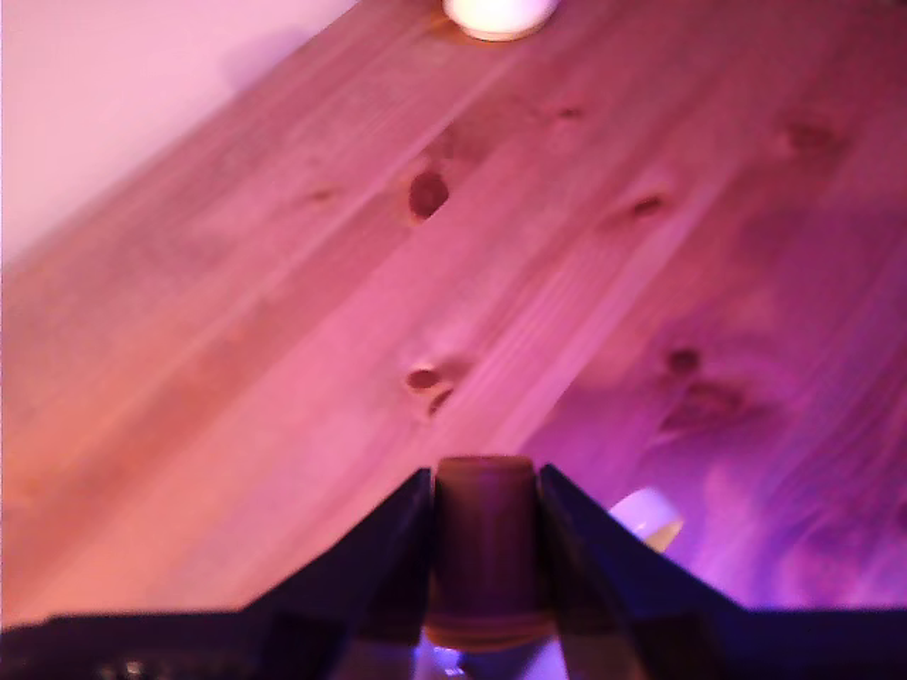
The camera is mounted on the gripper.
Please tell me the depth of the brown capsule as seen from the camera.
11.2 centimeters
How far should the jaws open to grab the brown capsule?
1.8 centimeters
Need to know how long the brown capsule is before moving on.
3.4 centimeters
